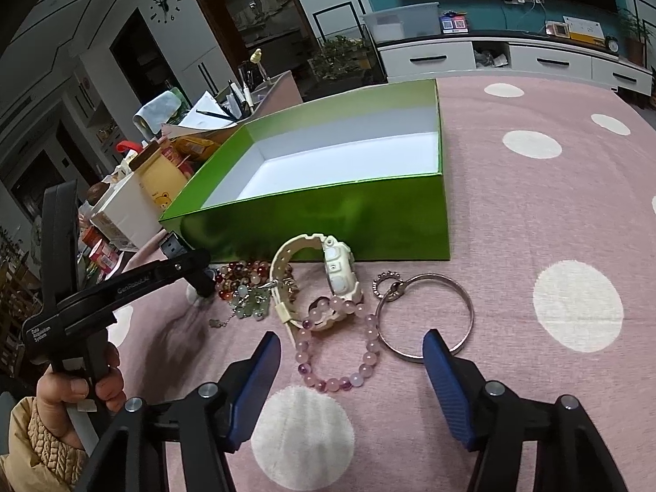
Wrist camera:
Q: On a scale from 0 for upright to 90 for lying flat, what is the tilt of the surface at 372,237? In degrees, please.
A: around 2°
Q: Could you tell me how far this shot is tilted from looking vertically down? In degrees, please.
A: around 48°
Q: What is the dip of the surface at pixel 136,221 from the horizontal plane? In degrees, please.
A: around 89°
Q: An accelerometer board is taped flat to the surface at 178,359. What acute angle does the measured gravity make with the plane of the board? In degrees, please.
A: around 90°
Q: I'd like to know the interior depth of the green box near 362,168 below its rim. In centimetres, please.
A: around 7 centimetres
